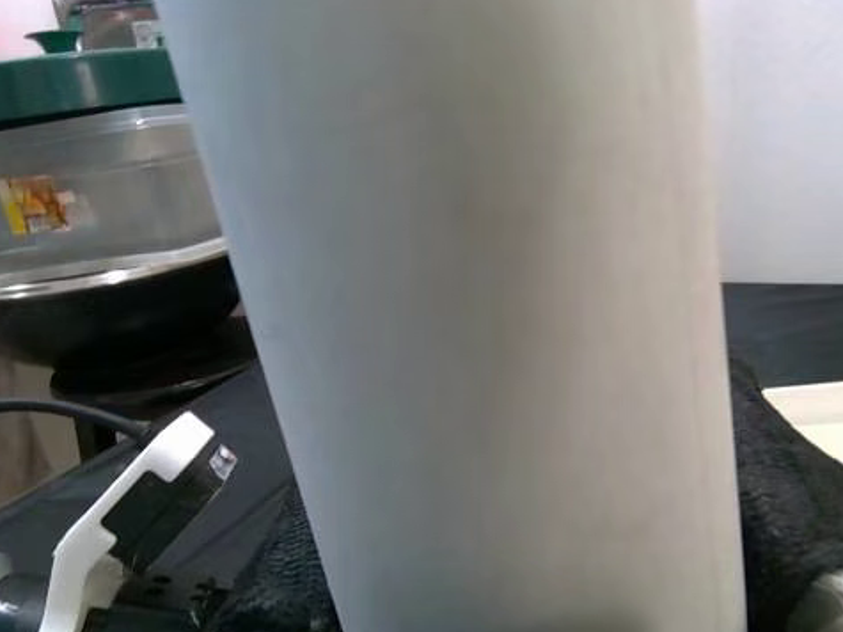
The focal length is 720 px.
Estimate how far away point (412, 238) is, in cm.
5.4
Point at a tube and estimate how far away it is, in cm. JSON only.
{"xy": [465, 366], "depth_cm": 5.6}
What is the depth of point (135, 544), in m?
0.218
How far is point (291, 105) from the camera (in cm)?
5.3
